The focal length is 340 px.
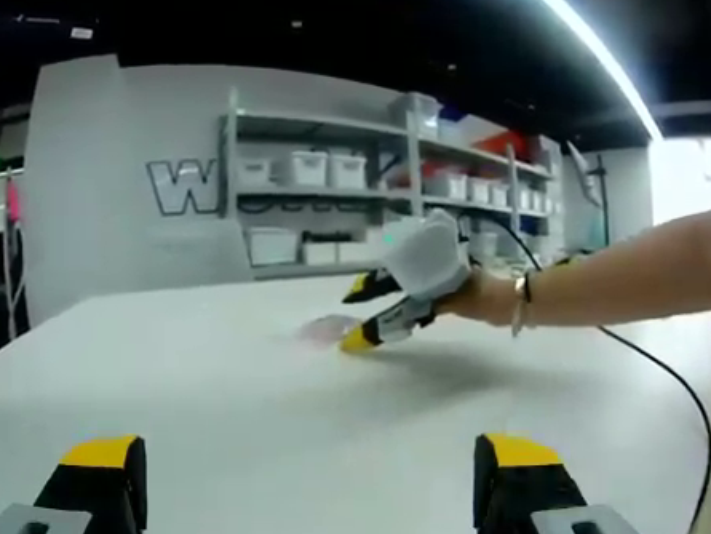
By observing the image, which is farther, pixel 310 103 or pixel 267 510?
pixel 310 103

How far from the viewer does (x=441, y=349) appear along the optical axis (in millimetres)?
405

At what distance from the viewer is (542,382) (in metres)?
0.282

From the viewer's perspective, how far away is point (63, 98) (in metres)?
1.766

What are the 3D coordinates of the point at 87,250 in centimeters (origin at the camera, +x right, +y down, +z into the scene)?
(-208.3, -17.8, 204.3)

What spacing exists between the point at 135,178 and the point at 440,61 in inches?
123.61

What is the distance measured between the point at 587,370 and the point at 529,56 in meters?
3.802

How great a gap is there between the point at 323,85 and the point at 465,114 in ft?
6.951

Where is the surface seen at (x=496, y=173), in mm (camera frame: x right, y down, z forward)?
(1906, -1260, 4153)

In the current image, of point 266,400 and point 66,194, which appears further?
point 66,194

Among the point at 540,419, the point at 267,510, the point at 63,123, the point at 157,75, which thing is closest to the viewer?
the point at 267,510

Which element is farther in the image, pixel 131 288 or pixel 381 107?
pixel 381 107

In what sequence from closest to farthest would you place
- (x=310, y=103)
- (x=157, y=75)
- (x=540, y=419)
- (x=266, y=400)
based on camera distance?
(x=540, y=419) < (x=266, y=400) < (x=157, y=75) < (x=310, y=103)

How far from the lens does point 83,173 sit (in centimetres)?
199.1

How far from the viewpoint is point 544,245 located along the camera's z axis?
3988 mm

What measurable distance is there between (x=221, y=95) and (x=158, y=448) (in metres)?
3.166

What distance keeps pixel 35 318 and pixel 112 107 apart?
6.142 ft

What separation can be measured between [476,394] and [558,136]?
602.2cm

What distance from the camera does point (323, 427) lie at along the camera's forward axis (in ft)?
0.737

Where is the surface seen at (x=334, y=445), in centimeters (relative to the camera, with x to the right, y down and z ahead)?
(-1.1, 11.7, 20.1)

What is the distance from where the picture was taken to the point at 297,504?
0.141 m

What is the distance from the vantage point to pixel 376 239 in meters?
3.040

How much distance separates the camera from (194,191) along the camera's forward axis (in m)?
2.566
